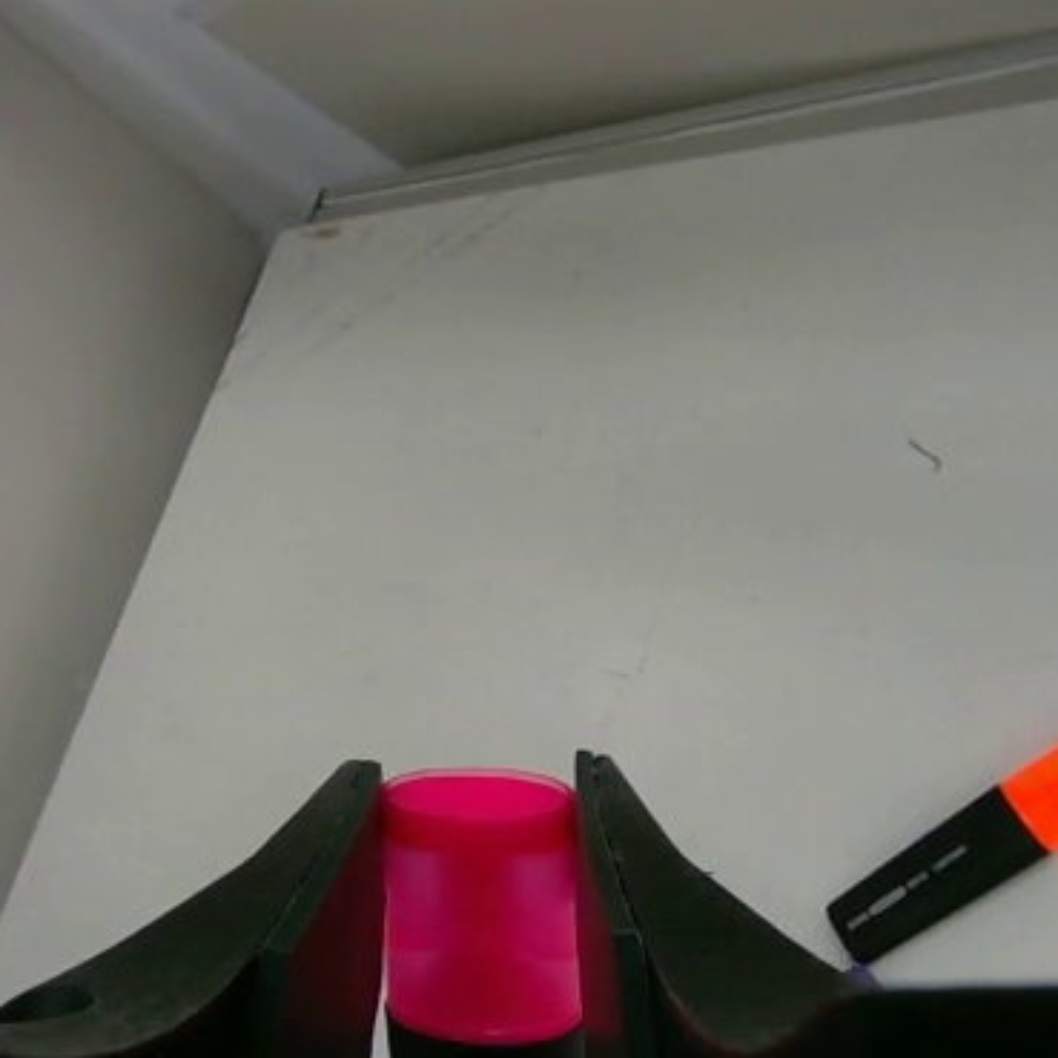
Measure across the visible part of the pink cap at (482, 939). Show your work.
Physical span ~ 3.5 cm
Edges: (479, 771), (484, 1041)
Span in the image = sqrt((484 - 479)**2 + (1041 - 771)**2) = 270 px
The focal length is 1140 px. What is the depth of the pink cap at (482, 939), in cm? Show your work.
Depth = focal length * physical span / span in the image = 1140 * 3.5 / 270 = 14.8 cm
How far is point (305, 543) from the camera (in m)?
0.651
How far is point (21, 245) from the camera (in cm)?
72.8
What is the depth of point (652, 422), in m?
0.529
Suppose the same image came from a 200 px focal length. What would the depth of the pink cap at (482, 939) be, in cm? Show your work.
Depth = focal length * physical span / span in the image = 200 * 3.5 / 270 = 2.6 cm
